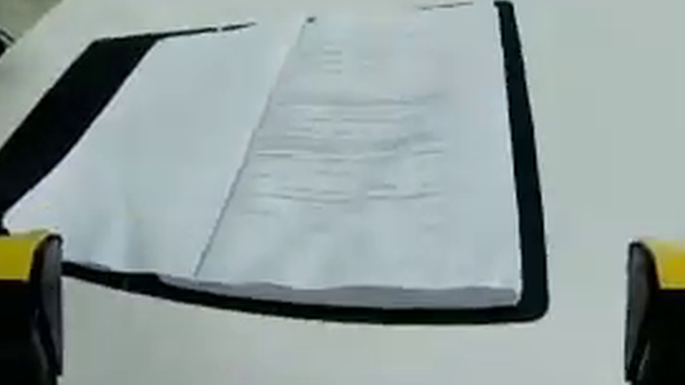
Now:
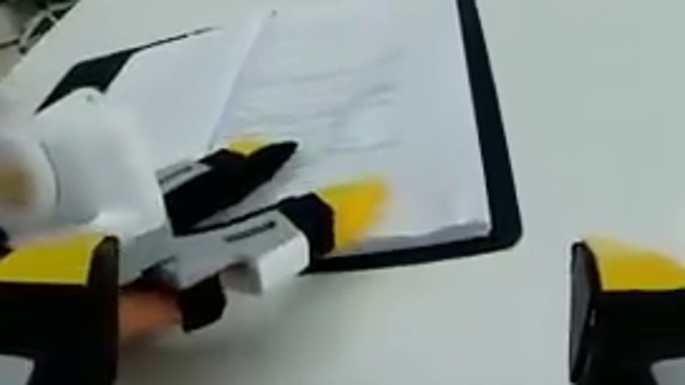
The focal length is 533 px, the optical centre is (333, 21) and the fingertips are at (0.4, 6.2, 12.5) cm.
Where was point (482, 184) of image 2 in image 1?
[516, 246]
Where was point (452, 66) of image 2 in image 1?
[492, 110]
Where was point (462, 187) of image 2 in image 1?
[495, 245]
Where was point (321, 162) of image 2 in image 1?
[356, 198]
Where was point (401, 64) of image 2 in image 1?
[441, 101]
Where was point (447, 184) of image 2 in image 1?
[481, 239]
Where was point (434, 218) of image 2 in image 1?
[468, 274]
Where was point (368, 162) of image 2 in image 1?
[404, 207]
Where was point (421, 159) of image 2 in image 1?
[457, 208]
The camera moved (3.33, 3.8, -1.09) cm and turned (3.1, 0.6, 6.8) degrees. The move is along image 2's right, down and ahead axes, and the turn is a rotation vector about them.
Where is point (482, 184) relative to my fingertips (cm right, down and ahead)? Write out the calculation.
Same point in image 1: (516, 246)
Lens distortion: too large to triangulate
Depth ≈ 25.8 cm
Right of the camera ≈ 7.7 cm
Down from the camera ≈ 8.4 cm
Offset = (right, down, depth) - fingertips = (7.7, 8.4, 25.8) - (0.4, 6.2, 12.5) = (7.3, 2.2, 13.3) cm
Would the fingertips close on that exact spot? no
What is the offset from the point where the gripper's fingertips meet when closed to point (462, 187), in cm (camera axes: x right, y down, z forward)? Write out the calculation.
Same point in image 1: (495, 245)
Lens distortion: too large to triangulate
Depth ≈ 26.0 cm
Right of the camera ≈ 6.6 cm
Down from the camera ≈ 8.6 cm
Offset = (right, down, depth) - fingertips = (6.6, 8.6, 26.0) - (0.4, 6.2, 12.5) = (6.2, 2.4, 13.5) cm
Would the fingertips close on that exact spot? no
